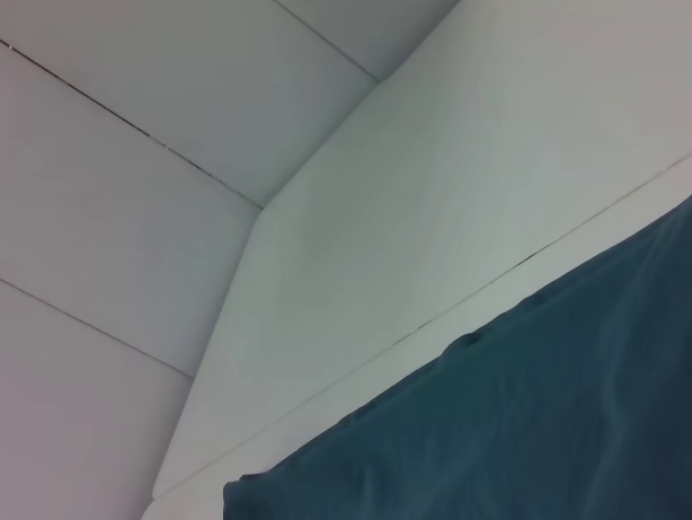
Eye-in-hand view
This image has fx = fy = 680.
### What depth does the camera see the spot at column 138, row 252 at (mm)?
1137 millimeters

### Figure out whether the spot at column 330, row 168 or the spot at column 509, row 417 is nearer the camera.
the spot at column 509, row 417

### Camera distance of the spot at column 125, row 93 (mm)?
1164 millimeters

